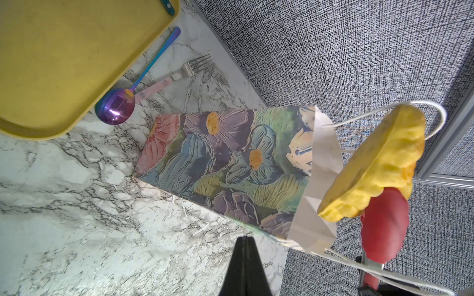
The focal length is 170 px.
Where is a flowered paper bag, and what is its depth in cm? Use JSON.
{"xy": [239, 161], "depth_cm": 15.7}
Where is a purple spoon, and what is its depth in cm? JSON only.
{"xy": [116, 105], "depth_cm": 23.4}
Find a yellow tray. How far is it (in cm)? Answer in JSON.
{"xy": [71, 44], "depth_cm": 20.5}
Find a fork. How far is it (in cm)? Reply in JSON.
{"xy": [196, 65], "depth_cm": 34.9}
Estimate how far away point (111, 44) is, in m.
0.235
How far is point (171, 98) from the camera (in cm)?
31.0
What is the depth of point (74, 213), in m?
0.218
